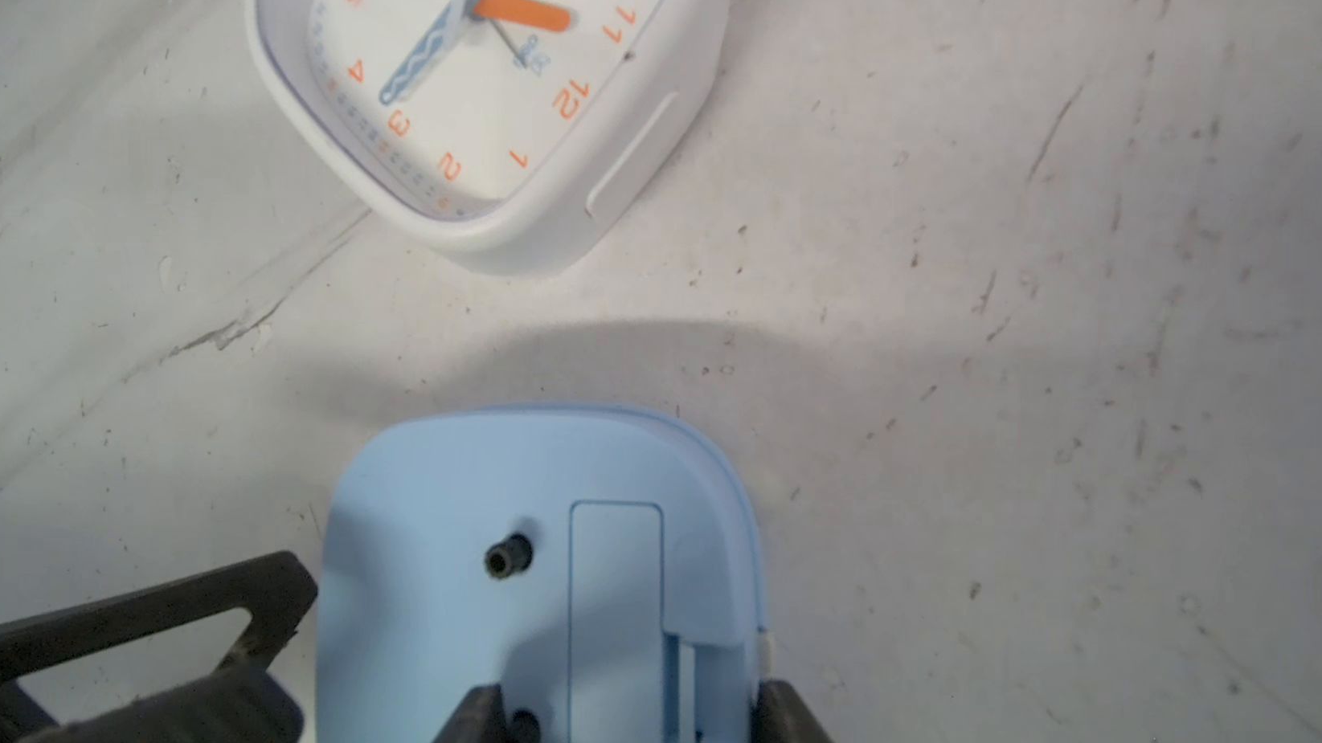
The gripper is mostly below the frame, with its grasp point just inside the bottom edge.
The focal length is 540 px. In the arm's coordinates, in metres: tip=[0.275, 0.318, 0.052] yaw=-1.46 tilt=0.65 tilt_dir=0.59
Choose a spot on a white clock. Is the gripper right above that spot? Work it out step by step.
White clock: pixel (493, 72)
Where the gripper would land: (628, 712)
Offset right in the picture ≈ -0.032 m
Offset up in the picture ≈ 0.119 m
Picture right, in the arm's axes = (cos(yaw), sin(yaw)) = (cos(-1.46), sin(-1.46)) = (0.111, -0.994)
Picture up, in the arm's axes = (-sin(yaw), cos(yaw)) = (0.994, 0.111)
Move = offset right × picture right + offset up × picture up = -0.032 × (0.111, -0.994) + 0.119 × (0.994, 0.111) = (0.115, 0.045) m
New position = tip + move = (0.275, 0.318) + (0.115, 0.045) = (0.390, 0.363) m
Distance to move = √(0.115² + 0.045²) = 0.123 m
Lined up (within 0.02 m)? 0.123 ≥ 0.02, so no
